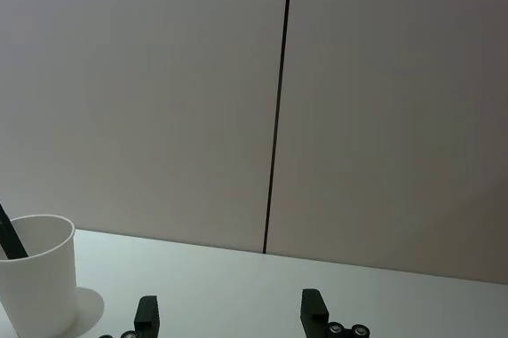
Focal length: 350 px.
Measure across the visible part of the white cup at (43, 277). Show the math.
Actual size ≈ 12.8 cm
Edges: (13, 219), (69, 325)
Size in the image = √((69 - 13)² + (325 - 219)²) = 120 px
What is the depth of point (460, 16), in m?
0.36
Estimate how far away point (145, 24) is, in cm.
42.3
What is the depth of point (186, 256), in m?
0.51
